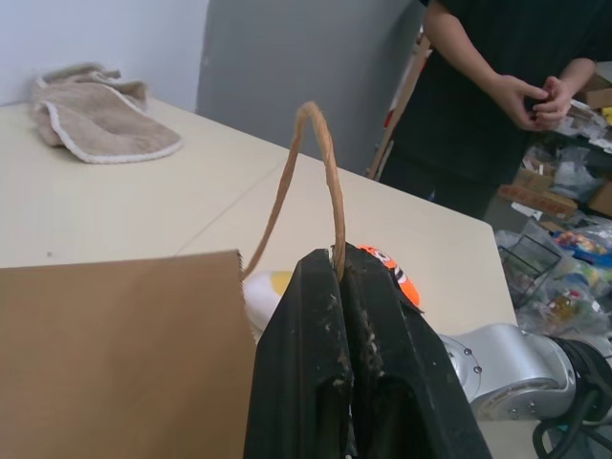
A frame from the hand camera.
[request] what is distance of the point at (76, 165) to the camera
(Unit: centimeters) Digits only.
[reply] 48.9
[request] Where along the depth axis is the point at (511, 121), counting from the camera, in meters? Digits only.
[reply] 0.851
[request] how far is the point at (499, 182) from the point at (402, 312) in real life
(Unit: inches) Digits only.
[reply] 38.6
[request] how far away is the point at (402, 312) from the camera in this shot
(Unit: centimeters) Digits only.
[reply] 6.6
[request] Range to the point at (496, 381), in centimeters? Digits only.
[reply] 25.1
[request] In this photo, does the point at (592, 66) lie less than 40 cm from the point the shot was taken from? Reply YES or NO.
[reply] NO
